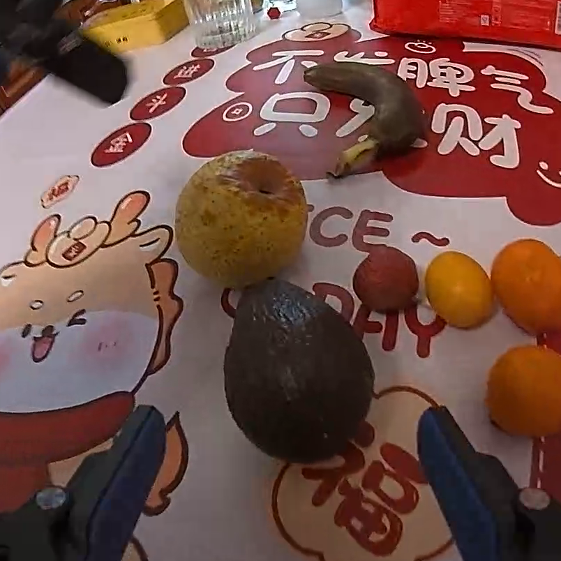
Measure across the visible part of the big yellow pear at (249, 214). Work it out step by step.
Physical size ≈ 6.6 cm
Opposite edges: (177, 241), (305, 195)
Size in pixels = √((305 - 177)² + (241 - 195)²) = 136 px
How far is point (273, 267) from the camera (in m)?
0.204
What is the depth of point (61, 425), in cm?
19.3
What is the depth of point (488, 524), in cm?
6.6
